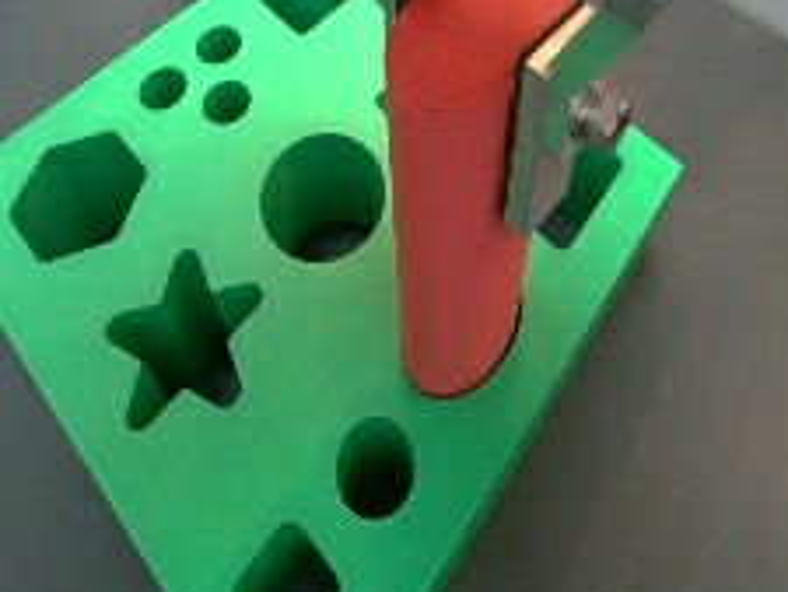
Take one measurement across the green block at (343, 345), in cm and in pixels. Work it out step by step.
Real span ≈ 23.7 cm
Endpoints: (37, 120), (511, 468)
Span in the image = √((511 − 37)² + (468 − 120)²) = 588 px
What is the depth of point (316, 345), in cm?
20.6
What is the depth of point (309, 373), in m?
0.202
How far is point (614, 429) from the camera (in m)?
0.250
